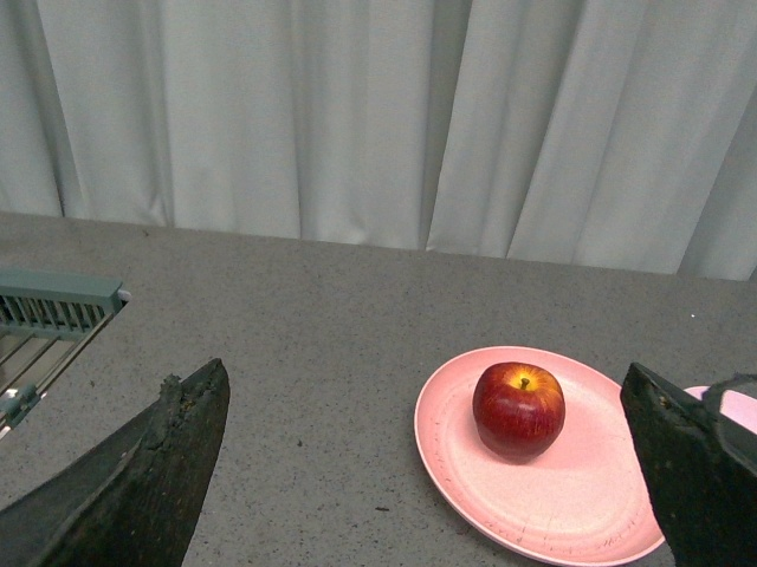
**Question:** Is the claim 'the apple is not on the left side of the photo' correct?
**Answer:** yes

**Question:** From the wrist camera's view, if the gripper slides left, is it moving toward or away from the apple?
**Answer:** away from

